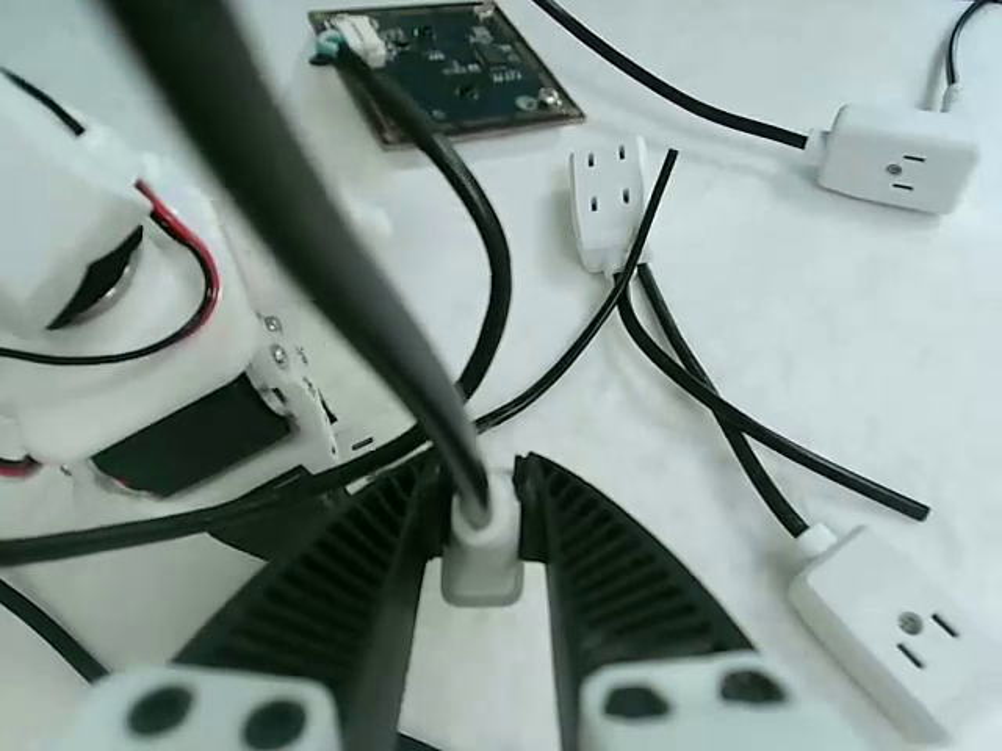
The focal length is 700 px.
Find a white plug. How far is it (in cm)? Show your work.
Location: (478, 568)
Edge pixels: (450, 538), (519, 538)
Apparent size = 519 - 450 = 69 px
Real size ~ 1.2 cm
Distance = focal length * real size / apparent size = 700 * 1.2 / 69 = 12.2 cm
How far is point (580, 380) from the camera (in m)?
0.24
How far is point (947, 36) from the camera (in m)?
0.32
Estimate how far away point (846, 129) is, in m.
0.25
